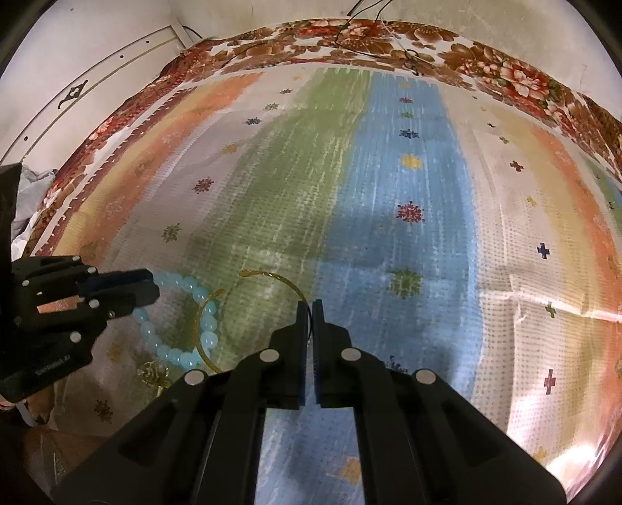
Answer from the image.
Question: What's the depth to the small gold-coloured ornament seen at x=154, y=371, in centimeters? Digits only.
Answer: 12.7

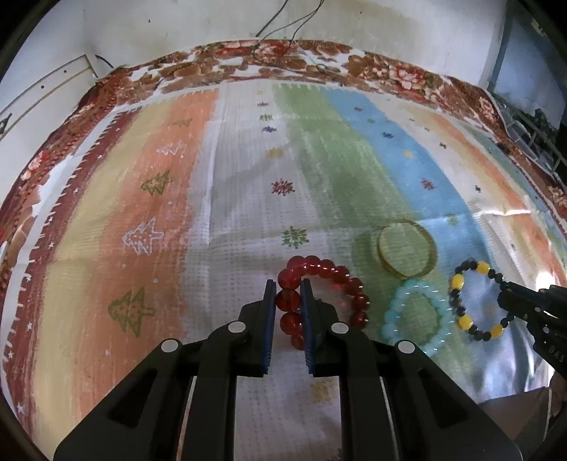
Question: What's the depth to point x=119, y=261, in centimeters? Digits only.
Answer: 14.5

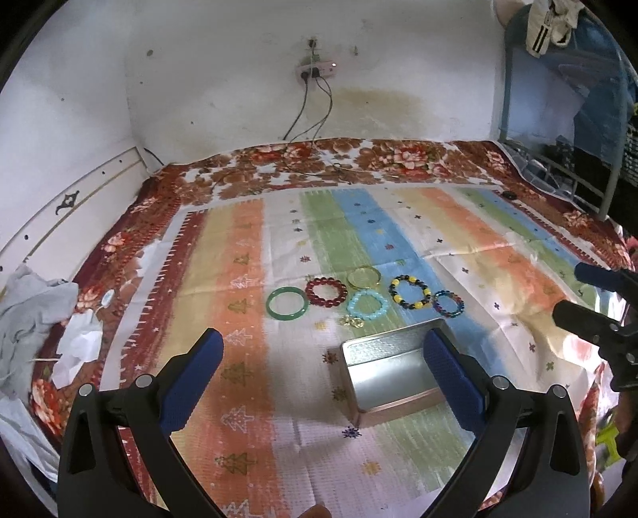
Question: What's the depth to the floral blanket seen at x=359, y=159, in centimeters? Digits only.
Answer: 101.9

